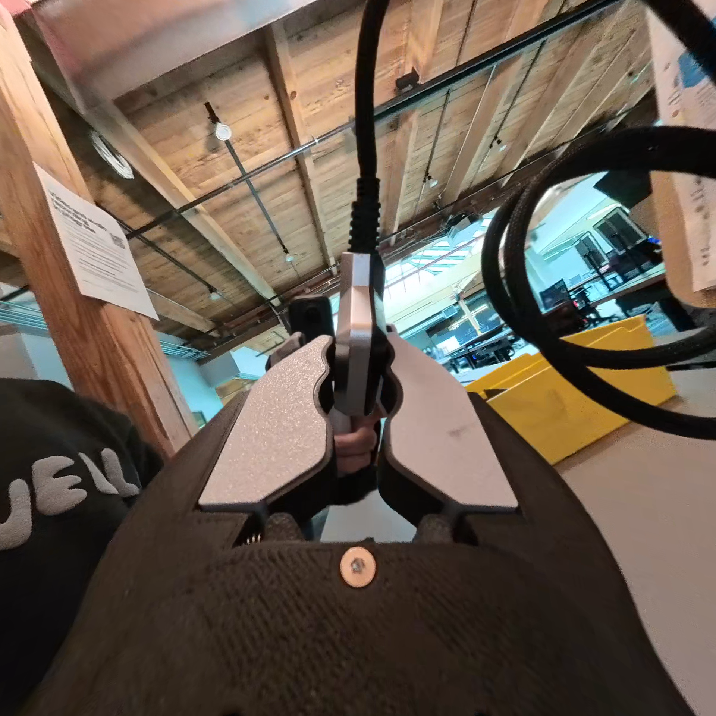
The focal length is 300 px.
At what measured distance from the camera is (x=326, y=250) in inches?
187.61

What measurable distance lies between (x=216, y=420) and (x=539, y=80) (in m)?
5.925

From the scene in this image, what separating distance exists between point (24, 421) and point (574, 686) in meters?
0.383

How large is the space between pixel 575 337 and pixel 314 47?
309.8 cm

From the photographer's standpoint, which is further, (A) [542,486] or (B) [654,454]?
(B) [654,454]

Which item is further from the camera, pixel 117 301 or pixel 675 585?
pixel 117 301

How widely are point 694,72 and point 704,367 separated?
34.1 cm

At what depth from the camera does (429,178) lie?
450.8cm

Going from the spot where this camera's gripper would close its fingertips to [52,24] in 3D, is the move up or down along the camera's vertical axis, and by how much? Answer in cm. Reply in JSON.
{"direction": "up", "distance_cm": 134.1}

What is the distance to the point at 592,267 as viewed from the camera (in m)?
2.627

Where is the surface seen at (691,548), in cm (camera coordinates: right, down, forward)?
(20.4, 11.6, 18.3)

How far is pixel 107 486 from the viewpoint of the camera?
276 millimetres

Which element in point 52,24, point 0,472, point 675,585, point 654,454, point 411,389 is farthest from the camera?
point 52,24

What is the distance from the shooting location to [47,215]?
0.846 metres

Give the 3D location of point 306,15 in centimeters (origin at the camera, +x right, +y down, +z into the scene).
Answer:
(-36.2, -242.0, 212.0)

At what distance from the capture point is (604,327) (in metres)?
0.414

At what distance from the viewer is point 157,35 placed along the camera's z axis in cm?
119.0

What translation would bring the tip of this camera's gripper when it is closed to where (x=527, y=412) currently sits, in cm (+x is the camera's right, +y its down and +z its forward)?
(19.7, 7.1, 20.5)

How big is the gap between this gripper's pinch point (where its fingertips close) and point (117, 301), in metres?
1.035

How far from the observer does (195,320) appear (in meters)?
4.829

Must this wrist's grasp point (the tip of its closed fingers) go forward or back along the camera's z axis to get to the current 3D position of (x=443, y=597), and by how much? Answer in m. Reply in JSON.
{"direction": "back", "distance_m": 0.098}

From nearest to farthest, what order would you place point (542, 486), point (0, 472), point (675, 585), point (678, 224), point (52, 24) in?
point (542, 486), point (675, 585), point (0, 472), point (678, 224), point (52, 24)

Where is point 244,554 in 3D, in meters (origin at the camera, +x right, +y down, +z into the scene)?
(-0.020, 0.034, 0.052)

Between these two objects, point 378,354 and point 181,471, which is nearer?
point 181,471

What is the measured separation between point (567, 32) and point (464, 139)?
4.520ft

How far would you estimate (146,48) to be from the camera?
1.183m

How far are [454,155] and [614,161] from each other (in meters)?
5.612
